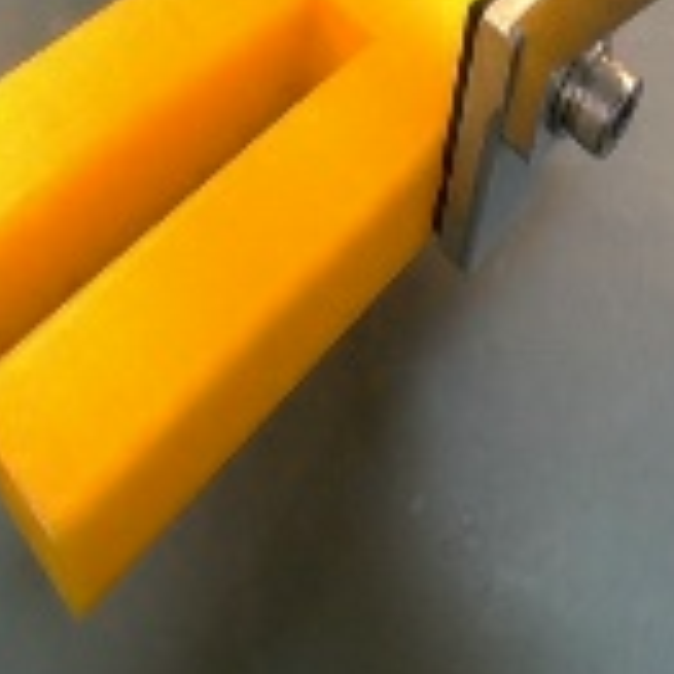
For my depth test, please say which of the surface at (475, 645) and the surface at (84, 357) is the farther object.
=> the surface at (475, 645)
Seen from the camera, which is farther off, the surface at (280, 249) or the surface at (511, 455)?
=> the surface at (511, 455)
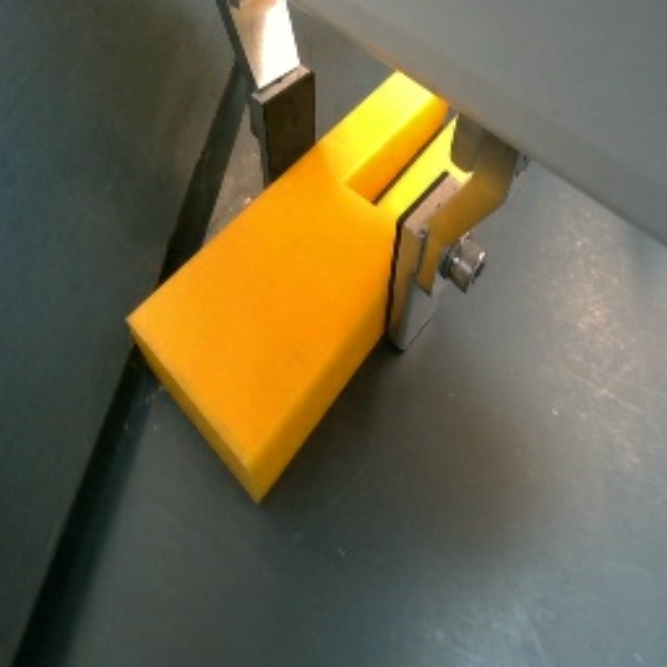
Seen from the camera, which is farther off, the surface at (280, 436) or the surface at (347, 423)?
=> the surface at (347, 423)
